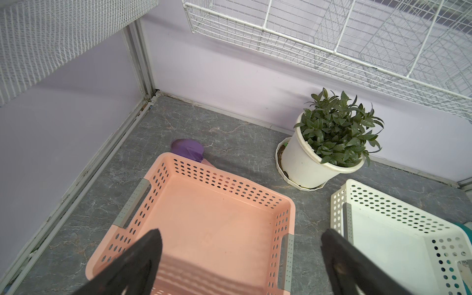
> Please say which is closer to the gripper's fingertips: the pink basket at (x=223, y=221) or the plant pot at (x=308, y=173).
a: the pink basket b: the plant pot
a: the pink basket
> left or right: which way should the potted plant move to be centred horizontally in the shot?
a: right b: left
b: left
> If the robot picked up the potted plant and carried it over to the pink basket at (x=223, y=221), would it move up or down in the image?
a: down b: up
a: down
